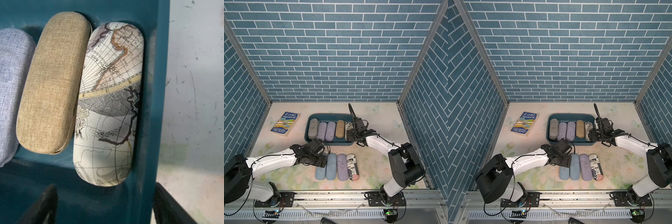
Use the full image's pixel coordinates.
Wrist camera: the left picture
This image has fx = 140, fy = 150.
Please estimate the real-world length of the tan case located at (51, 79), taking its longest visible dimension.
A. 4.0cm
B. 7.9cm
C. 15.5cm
C
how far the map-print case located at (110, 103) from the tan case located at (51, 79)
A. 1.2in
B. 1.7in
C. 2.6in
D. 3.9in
C
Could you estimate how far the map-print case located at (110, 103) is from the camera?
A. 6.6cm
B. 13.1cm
B
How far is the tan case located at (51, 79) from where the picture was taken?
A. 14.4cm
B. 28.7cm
A
